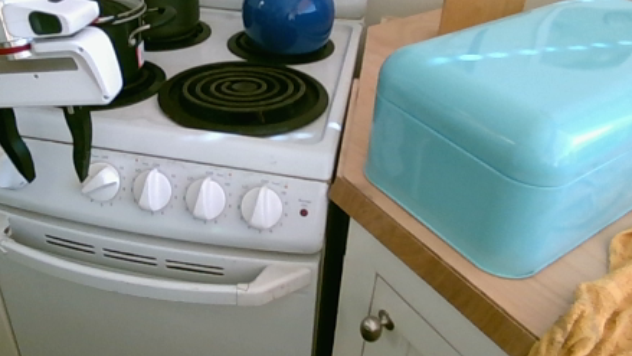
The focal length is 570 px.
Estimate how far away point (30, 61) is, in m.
0.58
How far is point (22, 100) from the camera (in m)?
0.59
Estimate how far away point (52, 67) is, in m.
0.57
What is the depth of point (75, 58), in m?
0.56
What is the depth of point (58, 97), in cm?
58.5
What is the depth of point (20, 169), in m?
0.65
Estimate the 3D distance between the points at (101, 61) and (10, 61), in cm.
10.1
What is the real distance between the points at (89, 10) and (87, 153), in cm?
16.0
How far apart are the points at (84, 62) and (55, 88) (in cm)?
4.8
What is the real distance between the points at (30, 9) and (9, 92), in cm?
10.8
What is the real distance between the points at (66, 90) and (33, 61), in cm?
4.4
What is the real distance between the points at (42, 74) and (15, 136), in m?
0.10
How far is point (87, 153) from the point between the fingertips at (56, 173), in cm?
5.7
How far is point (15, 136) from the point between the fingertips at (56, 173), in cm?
6.2
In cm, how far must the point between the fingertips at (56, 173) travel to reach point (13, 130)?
6.8
